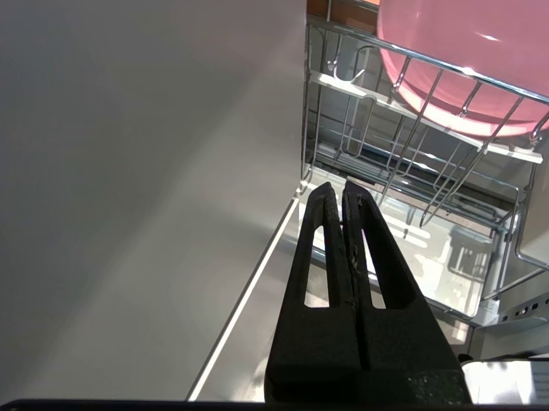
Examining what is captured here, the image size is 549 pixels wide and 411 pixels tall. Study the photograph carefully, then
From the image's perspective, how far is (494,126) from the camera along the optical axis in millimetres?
341

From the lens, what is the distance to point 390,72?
0.353 metres

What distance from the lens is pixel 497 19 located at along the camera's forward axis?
30.3 centimetres

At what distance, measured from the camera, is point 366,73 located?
15.18 inches

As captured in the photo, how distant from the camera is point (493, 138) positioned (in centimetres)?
34.4
